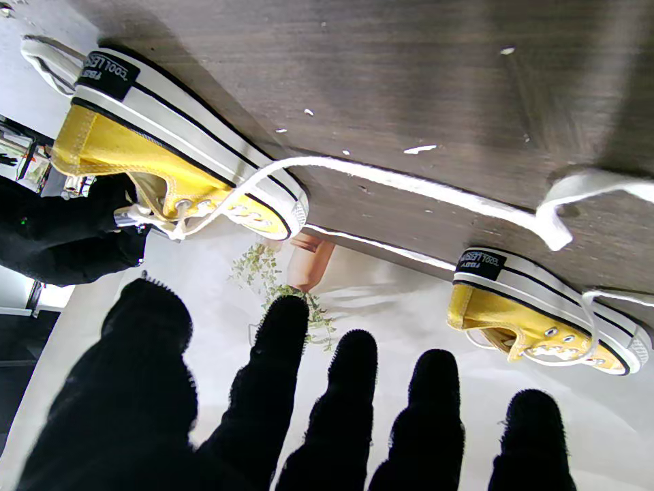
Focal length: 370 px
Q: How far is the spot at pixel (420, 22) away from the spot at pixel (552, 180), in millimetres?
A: about 90 millimetres
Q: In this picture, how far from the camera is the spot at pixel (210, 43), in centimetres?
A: about 15.2 centimetres
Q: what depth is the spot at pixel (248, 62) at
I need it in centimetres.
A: about 15.5 centimetres
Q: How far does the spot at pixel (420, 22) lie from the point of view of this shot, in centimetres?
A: about 9.5 centimetres
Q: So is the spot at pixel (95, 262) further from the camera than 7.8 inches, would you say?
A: yes
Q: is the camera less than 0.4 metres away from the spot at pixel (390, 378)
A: no
